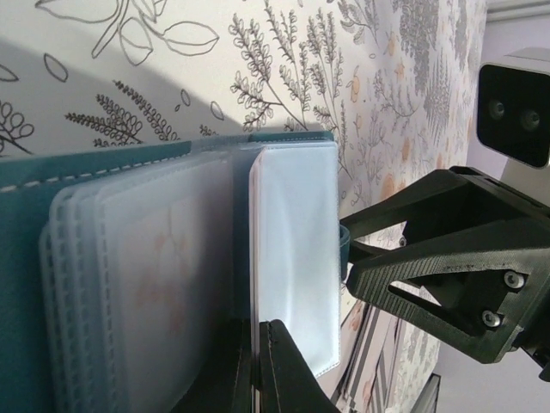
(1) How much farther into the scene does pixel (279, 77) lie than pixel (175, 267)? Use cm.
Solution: It's 5 centimeters farther away.
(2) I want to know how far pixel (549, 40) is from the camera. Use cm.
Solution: The depth is 72 centimeters.
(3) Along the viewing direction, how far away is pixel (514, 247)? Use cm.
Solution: The camera is 15 centimeters from pixel (514, 247).
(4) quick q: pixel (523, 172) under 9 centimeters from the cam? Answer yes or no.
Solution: no
